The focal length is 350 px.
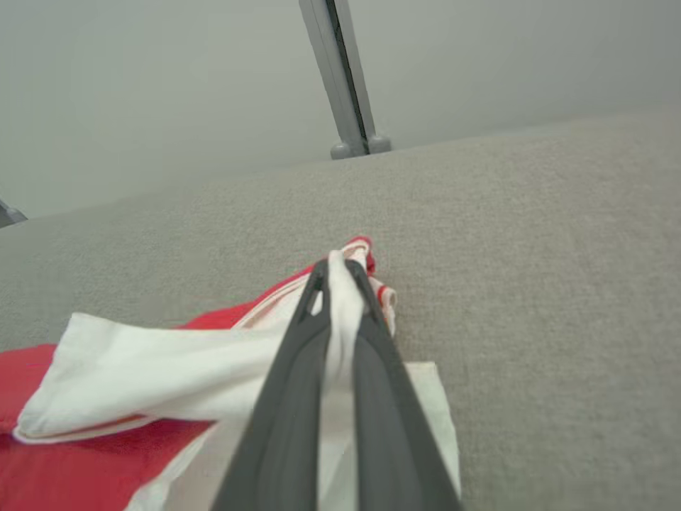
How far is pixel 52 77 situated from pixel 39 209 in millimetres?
449

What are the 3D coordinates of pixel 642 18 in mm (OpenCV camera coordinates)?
(388, -304, 419)

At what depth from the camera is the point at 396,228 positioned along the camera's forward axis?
0.757 ft

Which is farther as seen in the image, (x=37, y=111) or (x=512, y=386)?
(x=37, y=111)

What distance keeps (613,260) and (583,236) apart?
2.0 centimetres

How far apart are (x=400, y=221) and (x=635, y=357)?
0.467 ft

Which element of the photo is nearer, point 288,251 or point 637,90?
point 288,251

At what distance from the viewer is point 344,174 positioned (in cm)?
31.0

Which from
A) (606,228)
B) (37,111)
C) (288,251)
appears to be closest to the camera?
(606,228)

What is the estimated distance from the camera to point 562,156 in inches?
9.69

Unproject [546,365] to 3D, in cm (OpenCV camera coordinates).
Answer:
(8.6, 4.6, 14.3)

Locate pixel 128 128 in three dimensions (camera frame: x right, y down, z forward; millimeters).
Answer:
(-421, -252, 676)

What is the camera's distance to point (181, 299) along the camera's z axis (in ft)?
0.773

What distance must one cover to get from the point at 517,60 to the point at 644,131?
0.305 meters

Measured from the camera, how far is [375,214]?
248 millimetres

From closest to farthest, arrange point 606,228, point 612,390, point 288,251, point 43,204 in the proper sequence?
point 612,390 → point 606,228 → point 288,251 → point 43,204

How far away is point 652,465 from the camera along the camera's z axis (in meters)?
0.111

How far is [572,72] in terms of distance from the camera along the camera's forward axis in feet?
1.578

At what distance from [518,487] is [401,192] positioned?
7.60 inches

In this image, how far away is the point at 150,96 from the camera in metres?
0.622

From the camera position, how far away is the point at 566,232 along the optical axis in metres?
0.190

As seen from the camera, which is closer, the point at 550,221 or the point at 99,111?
the point at 550,221

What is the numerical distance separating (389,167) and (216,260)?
0.160m
